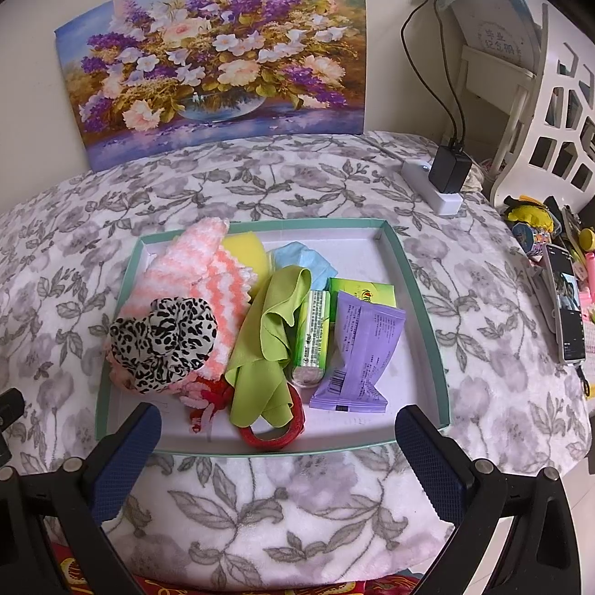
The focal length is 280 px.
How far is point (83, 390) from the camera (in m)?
0.24
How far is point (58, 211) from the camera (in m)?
0.41
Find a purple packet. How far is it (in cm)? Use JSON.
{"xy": [368, 329], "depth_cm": 21.5}
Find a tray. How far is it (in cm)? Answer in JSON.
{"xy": [363, 248], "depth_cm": 30.5}
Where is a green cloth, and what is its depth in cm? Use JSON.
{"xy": [261, 354], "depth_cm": 20.3}
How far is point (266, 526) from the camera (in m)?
0.17
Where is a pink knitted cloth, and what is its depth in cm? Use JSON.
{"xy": [195, 267], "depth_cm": 22.9}
